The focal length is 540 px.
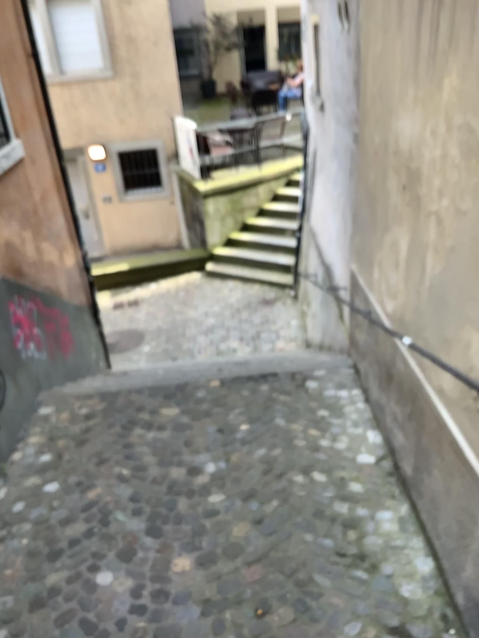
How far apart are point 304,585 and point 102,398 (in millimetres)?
2084

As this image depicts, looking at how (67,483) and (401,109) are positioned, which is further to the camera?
(67,483)

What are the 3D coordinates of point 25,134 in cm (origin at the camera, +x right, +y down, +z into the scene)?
(-178, -148, 453)

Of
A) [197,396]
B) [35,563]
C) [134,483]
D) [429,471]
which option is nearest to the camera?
[429,471]

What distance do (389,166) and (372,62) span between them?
0.63 m

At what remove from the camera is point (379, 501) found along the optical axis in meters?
2.87

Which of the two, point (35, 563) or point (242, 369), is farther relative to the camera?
point (242, 369)

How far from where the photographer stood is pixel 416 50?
2.24m

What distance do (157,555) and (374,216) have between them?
86.6 inches

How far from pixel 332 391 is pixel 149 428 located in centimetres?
129

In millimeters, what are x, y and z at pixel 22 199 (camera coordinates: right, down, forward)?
(-1692, -884, 4254)

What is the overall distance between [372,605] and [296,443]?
1123 mm

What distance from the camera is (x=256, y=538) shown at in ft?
8.96

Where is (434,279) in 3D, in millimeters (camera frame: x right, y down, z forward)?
(838, -141, 2326)

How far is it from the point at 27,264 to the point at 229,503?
8.10ft

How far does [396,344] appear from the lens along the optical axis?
2916mm

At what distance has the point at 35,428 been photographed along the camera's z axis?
372 cm

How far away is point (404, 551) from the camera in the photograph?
2570mm

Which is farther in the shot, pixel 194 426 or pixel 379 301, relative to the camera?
pixel 194 426

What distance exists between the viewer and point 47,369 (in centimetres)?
453

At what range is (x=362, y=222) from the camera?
3.57 meters

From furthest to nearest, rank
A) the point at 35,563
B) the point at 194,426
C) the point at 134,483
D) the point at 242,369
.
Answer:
1. the point at 242,369
2. the point at 194,426
3. the point at 134,483
4. the point at 35,563

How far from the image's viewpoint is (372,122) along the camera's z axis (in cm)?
308
